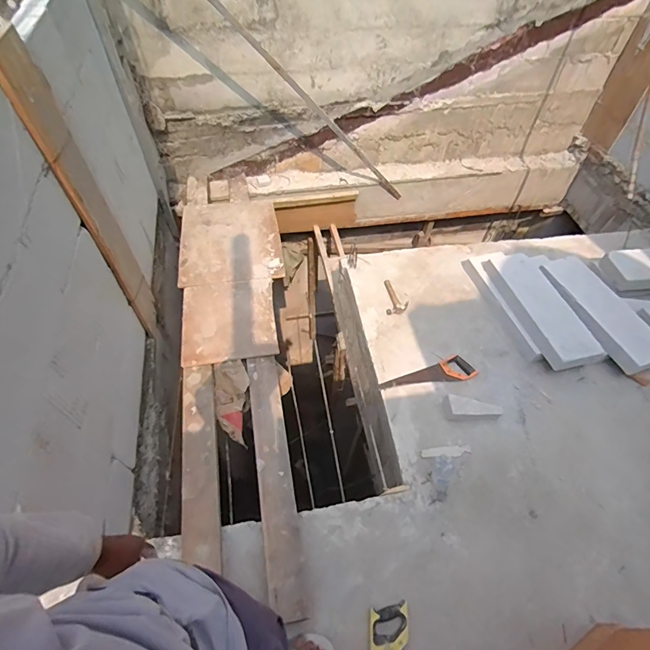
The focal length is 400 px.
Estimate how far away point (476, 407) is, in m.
1.506
